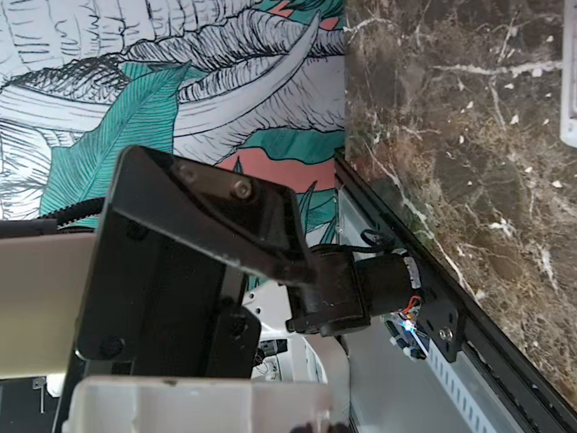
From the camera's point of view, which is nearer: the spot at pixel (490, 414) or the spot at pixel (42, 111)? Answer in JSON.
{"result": "spot at pixel (490, 414)"}
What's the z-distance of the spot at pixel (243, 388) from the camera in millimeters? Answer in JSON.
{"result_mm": 99}
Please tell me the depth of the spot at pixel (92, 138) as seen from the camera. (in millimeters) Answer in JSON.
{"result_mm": 661}
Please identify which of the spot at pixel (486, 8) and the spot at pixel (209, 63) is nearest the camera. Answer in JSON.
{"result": "spot at pixel (486, 8)"}
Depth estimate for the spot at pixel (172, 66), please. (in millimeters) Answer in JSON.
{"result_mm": 640}
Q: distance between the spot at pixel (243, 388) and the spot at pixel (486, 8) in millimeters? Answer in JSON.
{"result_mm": 319}
